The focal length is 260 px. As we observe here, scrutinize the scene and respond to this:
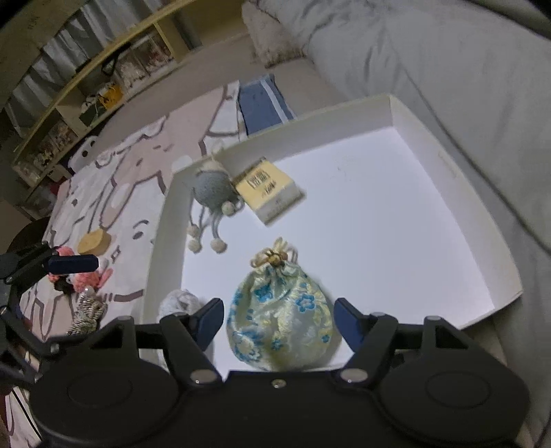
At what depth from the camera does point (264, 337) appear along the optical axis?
18.6cm

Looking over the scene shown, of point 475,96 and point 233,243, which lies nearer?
point 475,96

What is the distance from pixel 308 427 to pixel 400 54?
0.370 m

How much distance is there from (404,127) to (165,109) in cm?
69.2

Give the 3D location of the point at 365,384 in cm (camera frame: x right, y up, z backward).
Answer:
(2.0, -3.5, -5.2)

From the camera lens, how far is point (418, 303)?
0.184m

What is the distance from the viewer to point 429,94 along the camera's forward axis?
205 mm

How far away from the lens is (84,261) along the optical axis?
195mm

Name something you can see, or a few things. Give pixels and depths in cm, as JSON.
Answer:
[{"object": "white tray", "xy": [448, 165], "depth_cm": 19.1}, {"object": "yellow box", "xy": [267, 193], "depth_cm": 26.9}, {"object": "floral drawstring pouch", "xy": [282, 317], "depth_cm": 18.9}]

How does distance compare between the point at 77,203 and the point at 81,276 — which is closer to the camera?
the point at 81,276

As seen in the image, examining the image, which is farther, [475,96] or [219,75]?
[219,75]

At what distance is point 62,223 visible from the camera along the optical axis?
20.53 inches

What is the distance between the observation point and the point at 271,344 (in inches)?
7.12

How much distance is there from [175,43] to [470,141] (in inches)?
48.87

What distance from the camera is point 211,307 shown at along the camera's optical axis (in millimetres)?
116

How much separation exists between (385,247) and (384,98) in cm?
19.1

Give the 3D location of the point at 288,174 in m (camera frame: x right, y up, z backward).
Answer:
(0.009, 0.080, -0.311)

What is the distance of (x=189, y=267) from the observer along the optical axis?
29.3cm
